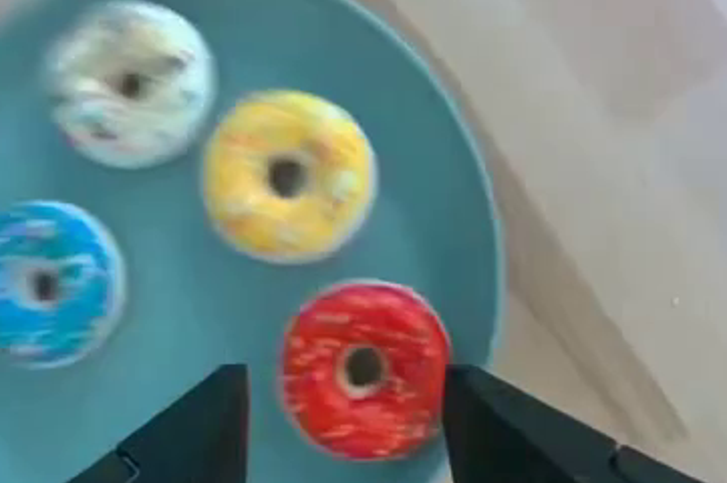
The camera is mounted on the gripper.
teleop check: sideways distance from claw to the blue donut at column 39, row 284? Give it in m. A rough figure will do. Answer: left 0.09
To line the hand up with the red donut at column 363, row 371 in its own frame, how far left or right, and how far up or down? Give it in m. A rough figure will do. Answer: right 0.01; down 0.03
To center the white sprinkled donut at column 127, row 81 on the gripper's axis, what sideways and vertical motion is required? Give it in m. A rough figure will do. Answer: left 0.06; up 0.04
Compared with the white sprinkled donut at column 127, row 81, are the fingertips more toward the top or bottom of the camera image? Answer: bottom
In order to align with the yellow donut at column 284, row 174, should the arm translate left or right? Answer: left
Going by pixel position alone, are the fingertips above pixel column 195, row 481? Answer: yes
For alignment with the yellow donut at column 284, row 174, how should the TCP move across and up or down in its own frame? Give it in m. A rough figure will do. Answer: left 0.01; up 0.02
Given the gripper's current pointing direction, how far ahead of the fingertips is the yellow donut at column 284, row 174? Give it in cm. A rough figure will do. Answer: 9
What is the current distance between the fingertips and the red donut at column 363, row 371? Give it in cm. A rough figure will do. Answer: 7
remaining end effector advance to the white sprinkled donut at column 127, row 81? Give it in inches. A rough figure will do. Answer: 4
